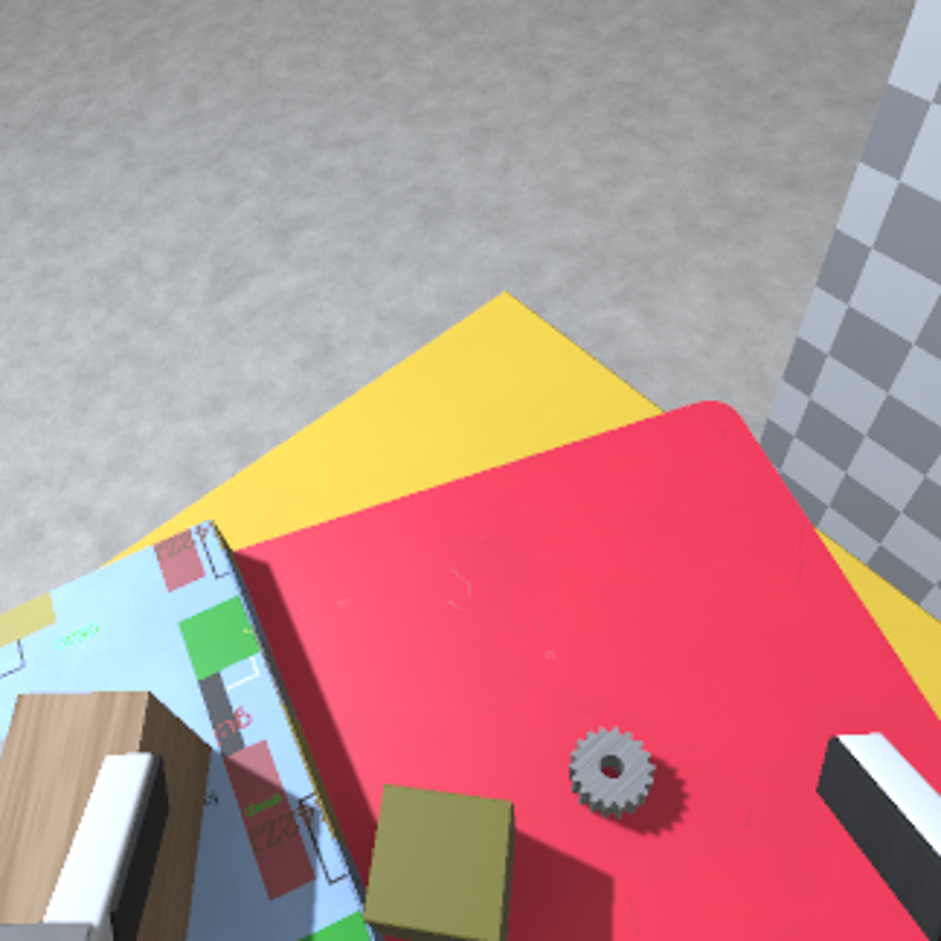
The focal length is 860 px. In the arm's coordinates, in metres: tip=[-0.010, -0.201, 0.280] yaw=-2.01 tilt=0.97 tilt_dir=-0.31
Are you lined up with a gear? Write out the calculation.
Gear: at (617, 759)
Where the gripper would land, going straight down: (524, 935)
Error right in the picture ≈ 0.038 m
Error up in the picture ≈ 0.052 m
Picture right, in the arm's axes = (cos(yaw), sin(yaw)) = (cos(-2.01), sin(-2.01)) = (-0.425, -0.905)
Picture up, in the arm's axes = (-sin(yaw), cos(yaw)) = (0.905, -0.425)
Move = error right × picture right + error up × picture up = 0.038 × (-0.425, -0.905) + 0.052 × (0.905, -0.425) = (0.031, -0.056) m
Target = tip + move = (-0.010, -0.201) + (0.031, -0.056) = (0.021, -0.257) m
Length of the move = √(0.031² + (-0.056)²) = 0.064 m
Lined up (within 0.02 m)? 0.064 ≥ 0.02, so no
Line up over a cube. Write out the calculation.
Cube: at (442, 869)
Where the gripper would land, going straight down: (524, 935)
Error right in the picture ≈ -0.022 m
Error up in the picture ≈ 0.015 m
Picture right, in the arm's axes = (cos(yaw), sin(yaw)) = (cos(-2.01), sin(-2.01)) = (-0.425, -0.905)
Picture up, in the arm's axes = (-sin(yaw), cos(yaw)) = (0.905, -0.425)
Move = error right × picture right + error up × picture up = -0.022 × (-0.425, -0.905) + 0.015 × (0.905, -0.425) = (0.023, 0.014) m
Target = tip + move = (-0.010, -0.201) + (0.023, 0.014) = (0.013, -0.187) m
Length of the move = √(0.023² + 0.014²) = 0.027 m
Lined up before the move (within 0.02 m)? 0.027 ≥ 0.02, so no
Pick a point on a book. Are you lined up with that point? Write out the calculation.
Book: at (259, 849)
Where the gripper would land, going straight down: (524, 935)
Error right in the picture ≈ -0.083 m
Error up in the picture ≈ 0.028 m
Picture right, in the arm's axes = (cos(yaw), sin(yaw)) = (cos(-2.01), sin(-2.01)) = (-0.425, -0.905)
Picture up, in the arm's axes = (-sin(yaw), cos(yaw)) = (0.905, -0.425)
Move = error right × picture right + error up × picture up = -0.083 × (-0.425, -0.905) + 0.028 × (0.905, -0.425) = (0.061, 0.063) m
Target = tip + move = (-0.010, -0.201) + (0.061, 0.063) = (0.051, -0.138) m
Length of the move = √(0.061² + 0.063²) = 0.088 m
Lined up (within 0.02 m)? 0.088 ≥ 0.02, so no
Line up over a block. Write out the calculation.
Block: at (53, 805)
Where the gripper would land, going straight down: (524, 935)
Error right in the picture ≈ -0.126 m
Error up in the picture ≈ 0.031 m
Picture right, in the arm's axes = (cos(yaw), sin(yaw)) = (cos(-2.01), sin(-2.01)) = (-0.425, -0.905)
Picture up, in the arm's axes = (-sin(yaw), cos(yaw)) = (0.905, -0.425)
Move = error right × picture right + error up × picture up = -0.126 × (-0.425, -0.905) + 0.031 × (0.905, -0.425) = (0.082, 0.101) m
Target = tip + move = (-0.010, -0.201) + (0.082, 0.101) = (0.072, -0.100) m
Length of the move = √(0.082² + 0.101²) = 0.130 m
Lined up before the move (within 0.02 m)? 0.130 ≥ 0.02, so no
